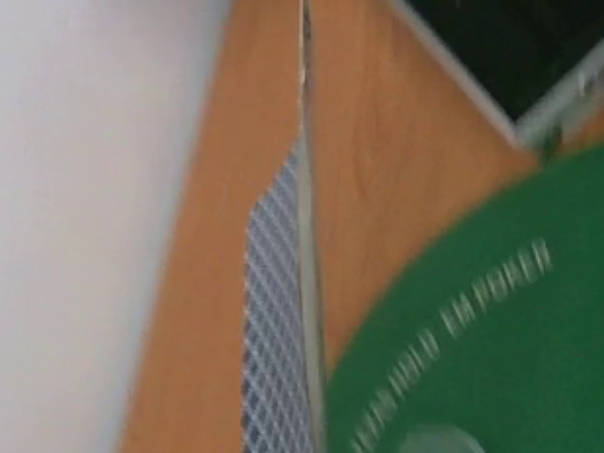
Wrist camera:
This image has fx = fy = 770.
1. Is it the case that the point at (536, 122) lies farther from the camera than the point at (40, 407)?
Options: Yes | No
No
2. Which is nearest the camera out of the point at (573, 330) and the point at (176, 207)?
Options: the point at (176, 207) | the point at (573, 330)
the point at (573, 330)
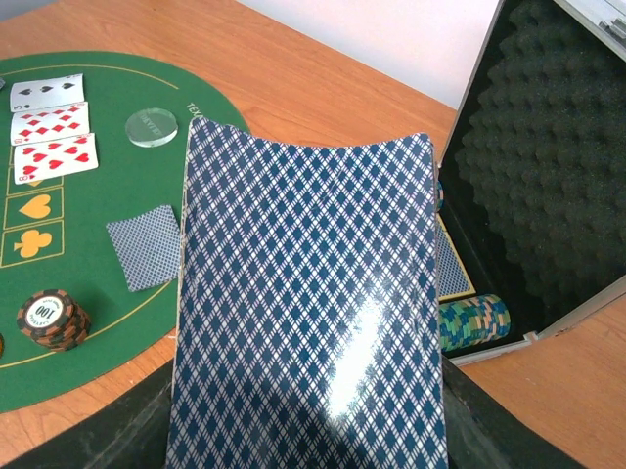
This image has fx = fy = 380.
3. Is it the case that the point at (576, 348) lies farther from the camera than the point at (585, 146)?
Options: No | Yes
Yes
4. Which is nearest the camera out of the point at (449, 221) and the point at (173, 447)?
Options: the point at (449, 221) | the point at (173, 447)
the point at (173, 447)
